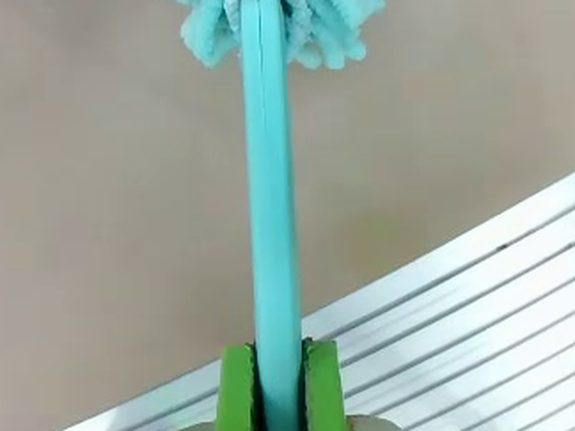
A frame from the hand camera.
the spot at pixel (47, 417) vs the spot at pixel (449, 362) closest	The spot at pixel (47, 417)
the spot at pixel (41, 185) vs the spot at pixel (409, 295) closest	The spot at pixel (41, 185)
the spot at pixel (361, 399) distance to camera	23 inches
